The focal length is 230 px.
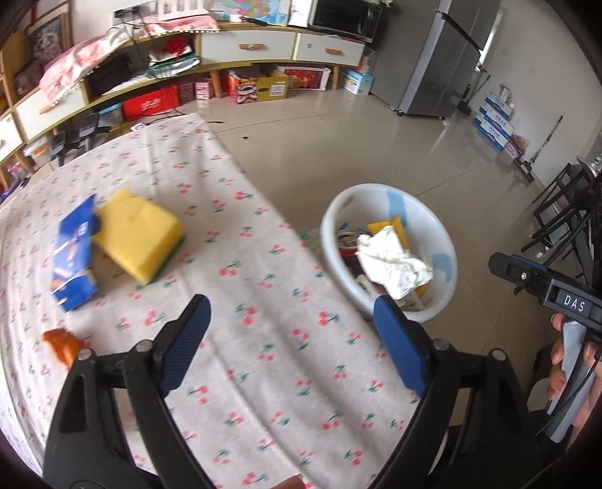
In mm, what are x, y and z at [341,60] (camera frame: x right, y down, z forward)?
(295, -1034, 1051)

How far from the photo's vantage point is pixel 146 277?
0.516 ft

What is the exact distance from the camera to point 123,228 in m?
0.159

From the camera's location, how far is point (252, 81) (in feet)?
2.953

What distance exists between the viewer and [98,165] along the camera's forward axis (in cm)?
23.0

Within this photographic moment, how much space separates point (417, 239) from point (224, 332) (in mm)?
295

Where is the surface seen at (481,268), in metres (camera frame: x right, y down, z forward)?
(0.738, 0.124, 0.665)

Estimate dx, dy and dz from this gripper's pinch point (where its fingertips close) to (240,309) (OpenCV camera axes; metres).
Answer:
(-0.040, 0.022, 0.043)

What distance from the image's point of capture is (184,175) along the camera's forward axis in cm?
24.1

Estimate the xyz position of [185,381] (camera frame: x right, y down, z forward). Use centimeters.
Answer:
(-7.8, 10.7, 13.3)

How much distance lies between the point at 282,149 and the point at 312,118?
0.322 meters

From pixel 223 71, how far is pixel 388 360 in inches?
48.38

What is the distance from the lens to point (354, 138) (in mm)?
946

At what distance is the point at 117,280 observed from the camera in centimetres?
16.4

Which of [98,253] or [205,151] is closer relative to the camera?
[98,253]

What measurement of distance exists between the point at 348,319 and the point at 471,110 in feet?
11.704

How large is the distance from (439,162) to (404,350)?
127.7cm

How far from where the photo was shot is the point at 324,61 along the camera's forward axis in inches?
40.30

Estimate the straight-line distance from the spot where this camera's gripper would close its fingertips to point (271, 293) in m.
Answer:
0.061

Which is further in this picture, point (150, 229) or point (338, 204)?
point (338, 204)

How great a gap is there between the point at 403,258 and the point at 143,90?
1.186m

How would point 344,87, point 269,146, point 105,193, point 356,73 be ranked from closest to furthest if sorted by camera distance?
point 105,193 → point 269,146 → point 356,73 → point 344,87

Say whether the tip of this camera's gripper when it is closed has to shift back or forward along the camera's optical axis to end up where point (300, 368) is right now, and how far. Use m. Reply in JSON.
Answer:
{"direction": "forward", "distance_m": 0.025}

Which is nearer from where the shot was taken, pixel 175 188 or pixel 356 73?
pixel 175 188

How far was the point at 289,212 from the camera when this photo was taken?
64.7 centimetres

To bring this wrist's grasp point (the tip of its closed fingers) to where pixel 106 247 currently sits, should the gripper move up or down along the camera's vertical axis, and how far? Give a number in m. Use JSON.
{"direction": "up", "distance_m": 0.025}

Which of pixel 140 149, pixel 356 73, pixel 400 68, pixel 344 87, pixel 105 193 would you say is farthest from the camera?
pixel 344 87
